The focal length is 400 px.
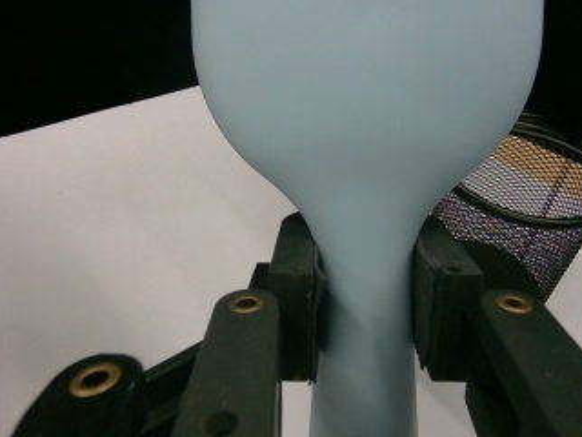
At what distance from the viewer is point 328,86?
0.060m

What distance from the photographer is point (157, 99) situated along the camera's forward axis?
1.608 feet

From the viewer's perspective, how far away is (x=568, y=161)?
8.37 inches

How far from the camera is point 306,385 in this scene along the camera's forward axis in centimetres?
21.8

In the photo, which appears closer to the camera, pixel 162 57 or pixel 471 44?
pixel 471 44

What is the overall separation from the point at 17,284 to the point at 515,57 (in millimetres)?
319

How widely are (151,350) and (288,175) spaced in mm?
205

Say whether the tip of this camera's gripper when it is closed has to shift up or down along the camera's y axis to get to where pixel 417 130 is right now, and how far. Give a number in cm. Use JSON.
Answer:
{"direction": "up", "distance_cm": 2.1}

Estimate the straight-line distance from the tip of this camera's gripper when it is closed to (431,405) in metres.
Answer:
0.144

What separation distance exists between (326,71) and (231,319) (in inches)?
1.65

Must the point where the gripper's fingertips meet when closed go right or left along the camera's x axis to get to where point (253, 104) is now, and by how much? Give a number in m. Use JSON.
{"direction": "left", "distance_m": 0.024}

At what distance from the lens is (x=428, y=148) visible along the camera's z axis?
64mm

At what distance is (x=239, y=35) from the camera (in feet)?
0.201

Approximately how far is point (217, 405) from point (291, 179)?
0.123ft

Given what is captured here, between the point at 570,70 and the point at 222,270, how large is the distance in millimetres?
1610

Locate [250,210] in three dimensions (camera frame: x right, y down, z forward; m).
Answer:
(-0.033, -0.007, 0.332)

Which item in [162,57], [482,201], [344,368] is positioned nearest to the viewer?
[344,368]

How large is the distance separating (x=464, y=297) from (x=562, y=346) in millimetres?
17

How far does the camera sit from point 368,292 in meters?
0.078

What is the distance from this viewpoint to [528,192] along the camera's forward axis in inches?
9.43

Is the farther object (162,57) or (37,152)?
(162,57)

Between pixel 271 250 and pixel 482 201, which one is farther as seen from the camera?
pixel 271 250

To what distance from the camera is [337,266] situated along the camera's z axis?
0.078 meters

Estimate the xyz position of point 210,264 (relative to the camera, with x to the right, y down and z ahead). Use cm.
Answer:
(-5.7, 3.3, 28.7)

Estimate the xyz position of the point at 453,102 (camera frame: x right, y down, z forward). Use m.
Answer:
(0.026, -0.019, 0.061)

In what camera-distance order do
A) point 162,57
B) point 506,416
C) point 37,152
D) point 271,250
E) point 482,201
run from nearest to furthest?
point 506,416 → point 482,201 → point 271,250 → point 37,152 → point 162,57

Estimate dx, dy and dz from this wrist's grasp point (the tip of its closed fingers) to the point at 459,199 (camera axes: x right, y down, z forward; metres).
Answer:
(0.065, -0.016, 0.079)
